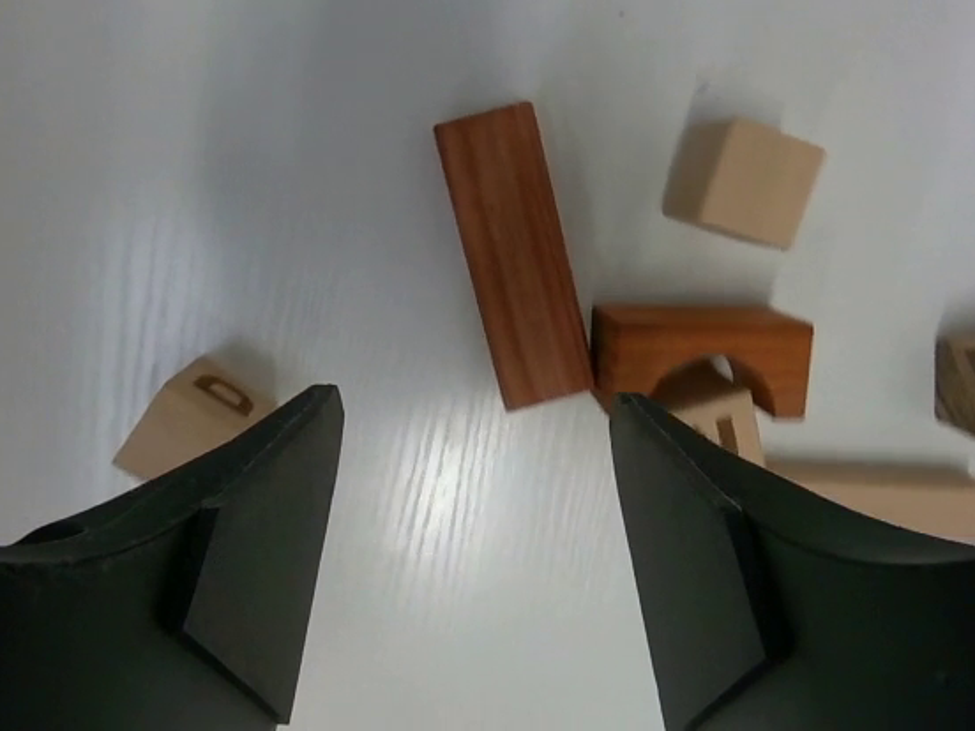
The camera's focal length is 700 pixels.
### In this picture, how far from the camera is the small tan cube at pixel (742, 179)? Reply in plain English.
The camera is 7.4 inches from the small tan cube at pixel (742, 179).

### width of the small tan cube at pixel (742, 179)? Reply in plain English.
I'd put it at 1.6 inches.

